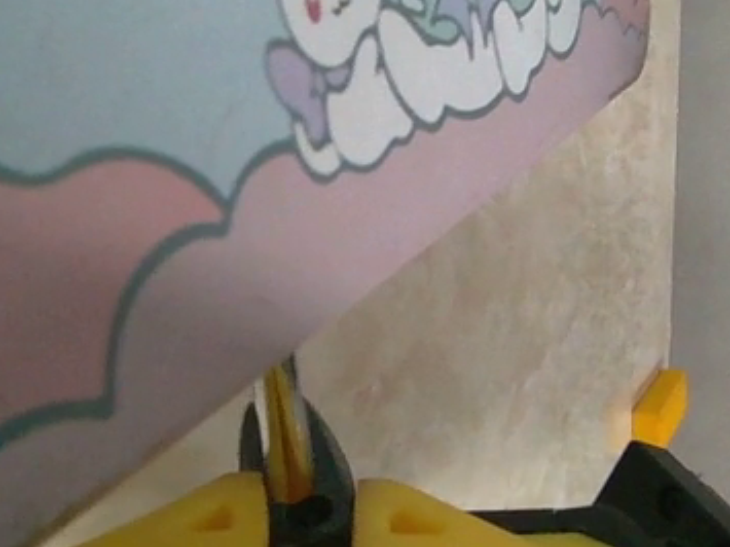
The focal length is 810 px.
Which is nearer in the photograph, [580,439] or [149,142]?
[149,142]

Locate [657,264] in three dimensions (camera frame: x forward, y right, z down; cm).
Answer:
(54.1, 18.9, -0.7)

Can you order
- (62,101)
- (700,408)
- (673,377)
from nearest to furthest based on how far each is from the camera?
(62,101) → (673,377) → (700,408)

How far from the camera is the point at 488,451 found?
0.296 metres

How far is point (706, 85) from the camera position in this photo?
65.5 cm

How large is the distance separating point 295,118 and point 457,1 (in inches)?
1.12

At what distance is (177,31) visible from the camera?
0.059 metres

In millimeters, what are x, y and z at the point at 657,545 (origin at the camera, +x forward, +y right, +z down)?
(144, 49, 46)

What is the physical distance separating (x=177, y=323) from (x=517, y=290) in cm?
26.3

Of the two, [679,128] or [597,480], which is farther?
[679,128]

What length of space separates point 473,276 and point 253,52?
0.718 ft

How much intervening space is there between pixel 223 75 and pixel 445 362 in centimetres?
20.6

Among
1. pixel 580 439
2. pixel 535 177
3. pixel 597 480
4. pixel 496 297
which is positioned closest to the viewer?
pixel 496 297

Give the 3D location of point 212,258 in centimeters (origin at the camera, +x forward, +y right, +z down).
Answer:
(6.4, -1.2, -0.1)

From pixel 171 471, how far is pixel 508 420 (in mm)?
184

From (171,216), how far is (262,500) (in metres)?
0.038

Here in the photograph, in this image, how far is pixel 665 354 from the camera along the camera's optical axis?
0.578 m

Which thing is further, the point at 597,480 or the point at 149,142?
the point at 597,480

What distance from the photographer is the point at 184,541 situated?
0.249 feet

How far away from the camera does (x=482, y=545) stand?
77mm

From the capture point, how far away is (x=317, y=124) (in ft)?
0.235

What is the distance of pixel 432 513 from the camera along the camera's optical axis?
8.5 cm

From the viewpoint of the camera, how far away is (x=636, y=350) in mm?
500
